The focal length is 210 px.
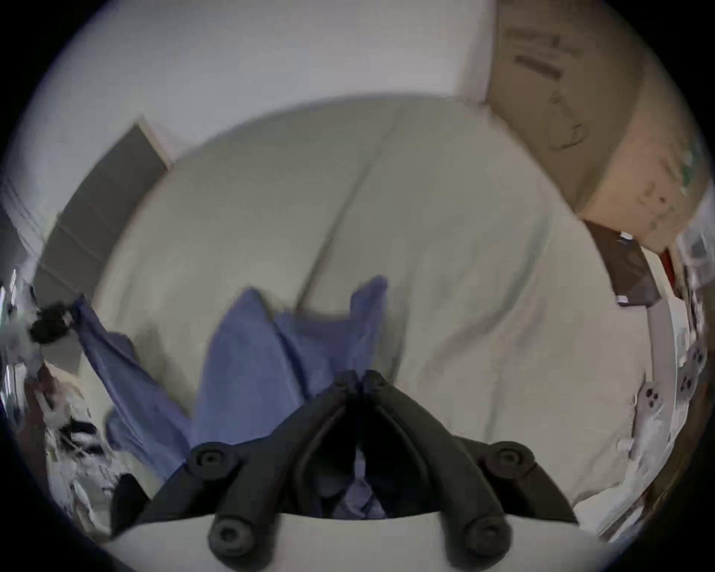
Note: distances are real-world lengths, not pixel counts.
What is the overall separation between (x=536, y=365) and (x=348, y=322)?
0.648 ft

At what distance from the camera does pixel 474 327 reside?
0.180m

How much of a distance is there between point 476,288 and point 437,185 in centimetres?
16.3

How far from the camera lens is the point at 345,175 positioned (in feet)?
0.994

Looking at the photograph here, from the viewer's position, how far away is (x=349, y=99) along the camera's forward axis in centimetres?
53.1

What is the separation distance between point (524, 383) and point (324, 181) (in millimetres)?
369

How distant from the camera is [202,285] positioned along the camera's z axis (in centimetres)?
25.5

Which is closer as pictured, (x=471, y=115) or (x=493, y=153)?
(x=493, y=153)

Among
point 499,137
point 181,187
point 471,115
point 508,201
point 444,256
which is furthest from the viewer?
point 181,187

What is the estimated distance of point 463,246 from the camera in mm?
219

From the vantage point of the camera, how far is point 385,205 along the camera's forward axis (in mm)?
261

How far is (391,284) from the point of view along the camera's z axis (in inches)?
8.35

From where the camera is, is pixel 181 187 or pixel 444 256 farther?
pixel 181 187

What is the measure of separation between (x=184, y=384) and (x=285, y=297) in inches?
7.30

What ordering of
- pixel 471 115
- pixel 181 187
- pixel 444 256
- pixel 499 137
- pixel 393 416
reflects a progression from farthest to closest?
1. pixel 181 187
2. pixel 471 115
3. pixel 499 137
4. pixel 444 256
5. pixel 393 416

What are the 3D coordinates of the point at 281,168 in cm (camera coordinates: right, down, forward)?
(-14.7, -22.6, 35.0)

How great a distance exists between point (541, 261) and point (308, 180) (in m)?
0.358

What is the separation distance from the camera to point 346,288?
218 millimetres

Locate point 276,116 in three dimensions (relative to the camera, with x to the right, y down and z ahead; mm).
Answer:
(-301, -630, 577)

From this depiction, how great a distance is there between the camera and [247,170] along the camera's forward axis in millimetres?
381

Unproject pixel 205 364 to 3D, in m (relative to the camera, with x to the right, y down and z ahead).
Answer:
(-0.182, 0.093, 0.198)

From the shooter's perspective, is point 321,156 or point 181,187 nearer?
point 321,156

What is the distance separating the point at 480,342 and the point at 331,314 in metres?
0.147
